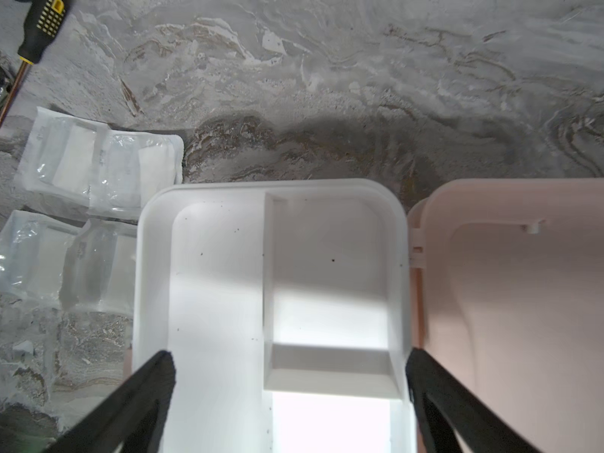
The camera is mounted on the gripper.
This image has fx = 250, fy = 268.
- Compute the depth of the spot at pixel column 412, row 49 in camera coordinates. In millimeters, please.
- 283 mm.
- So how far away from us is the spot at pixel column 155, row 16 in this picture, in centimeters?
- 31.2 cm.
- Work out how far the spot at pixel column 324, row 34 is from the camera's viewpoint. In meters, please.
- 0.292 m.
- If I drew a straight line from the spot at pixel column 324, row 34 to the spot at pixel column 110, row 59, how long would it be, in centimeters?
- 27.0 cm.
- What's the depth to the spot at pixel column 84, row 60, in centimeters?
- 31.5 cm.
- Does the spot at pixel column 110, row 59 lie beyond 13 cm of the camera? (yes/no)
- Yes.
